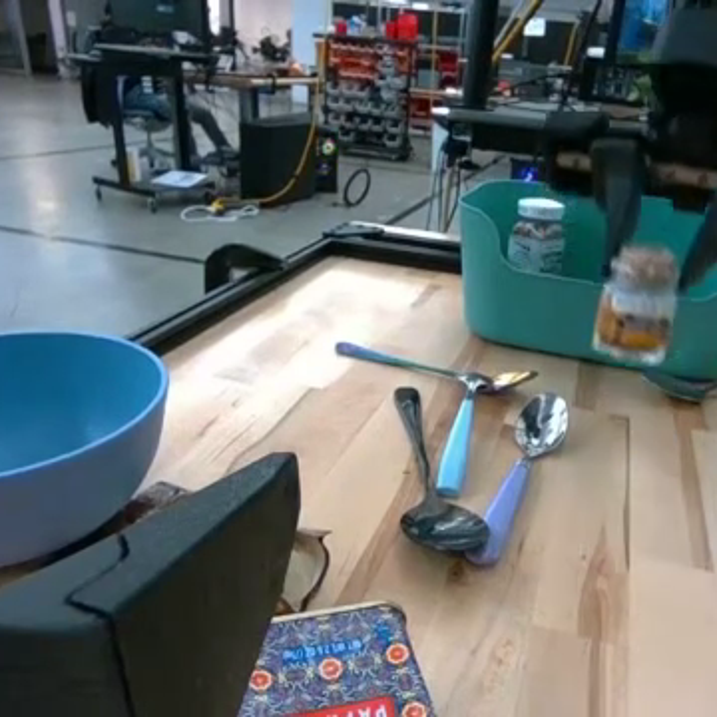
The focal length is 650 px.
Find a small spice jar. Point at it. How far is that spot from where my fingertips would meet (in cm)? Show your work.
Where the fingertips would meet: pixel (515, 478), depth ≈ 11.0 cm
Small spice jar: pixel (536, 241), depth ≈ 56.8 cm
Ahead = object depth − fingertip depth = 56.8 − 11.0 = 45.8 cm
Right of the fingertips ≈ 6.1 cm
Down from the fingertips ≈ -12.8 cm
Distance = √(ahead² + right² + down²) = √(45.8² + 6.1² + (-12.8)²) = 47.9 cm
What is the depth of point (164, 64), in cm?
375.2
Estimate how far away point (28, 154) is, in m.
5.244
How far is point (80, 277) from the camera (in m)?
3.137
